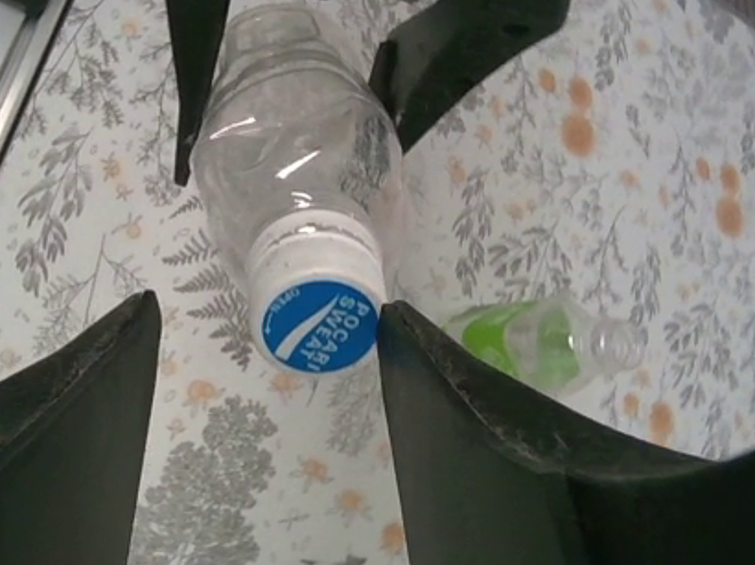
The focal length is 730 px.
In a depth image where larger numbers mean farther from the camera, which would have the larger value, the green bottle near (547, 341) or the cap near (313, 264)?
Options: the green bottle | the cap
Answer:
the green bottle
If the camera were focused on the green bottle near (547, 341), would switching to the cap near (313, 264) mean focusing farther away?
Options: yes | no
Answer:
no
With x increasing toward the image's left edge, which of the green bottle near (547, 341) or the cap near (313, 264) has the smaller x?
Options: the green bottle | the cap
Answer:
the green bottle
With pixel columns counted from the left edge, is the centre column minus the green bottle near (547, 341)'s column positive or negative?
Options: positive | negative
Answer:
negative
